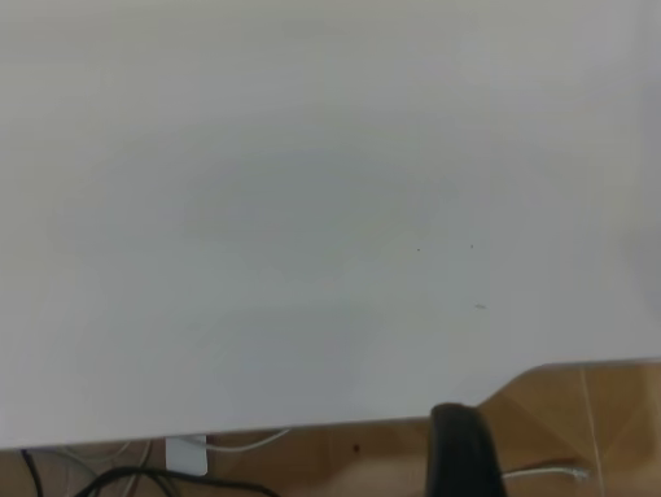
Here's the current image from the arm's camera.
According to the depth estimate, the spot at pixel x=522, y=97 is 48.9 cm from the camera.
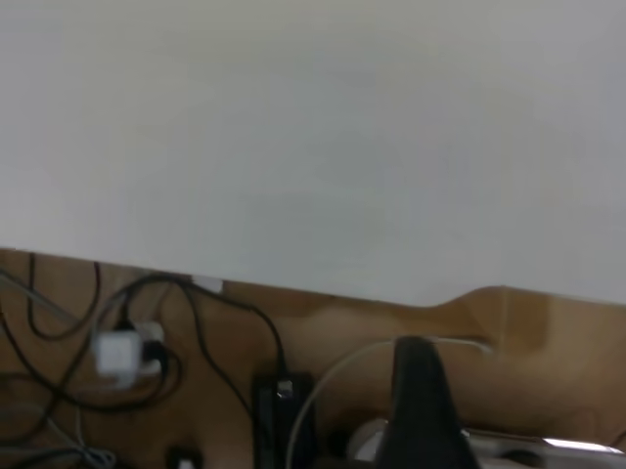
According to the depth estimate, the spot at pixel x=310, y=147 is 46.4 cm from the camera.
